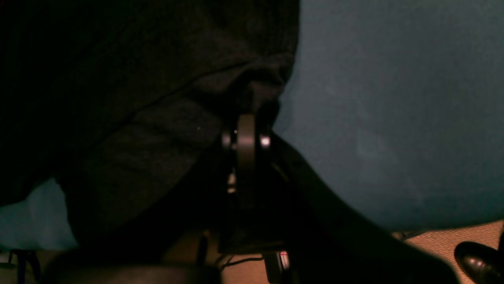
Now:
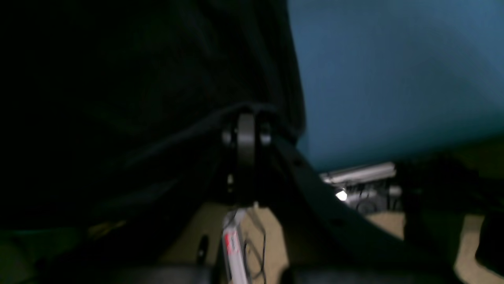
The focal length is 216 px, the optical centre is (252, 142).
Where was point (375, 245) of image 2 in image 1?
on the gripper
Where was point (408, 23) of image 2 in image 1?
out of view
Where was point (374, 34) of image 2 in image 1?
out of view
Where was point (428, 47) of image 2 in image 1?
out of view
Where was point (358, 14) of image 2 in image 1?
out of view
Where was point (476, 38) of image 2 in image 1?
out of view
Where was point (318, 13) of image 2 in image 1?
out of view
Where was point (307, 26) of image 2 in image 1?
out of view
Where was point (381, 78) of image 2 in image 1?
out of view
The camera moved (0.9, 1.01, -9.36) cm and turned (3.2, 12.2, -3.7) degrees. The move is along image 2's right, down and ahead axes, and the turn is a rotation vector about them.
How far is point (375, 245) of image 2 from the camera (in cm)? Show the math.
Match in image 1: it moves with the camera, so can't triangulate
Depth ~ 4.8 cm
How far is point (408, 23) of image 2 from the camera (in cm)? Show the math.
Match in image 1: out of view, so can't triangulate
Depth ~ 17.8 cm
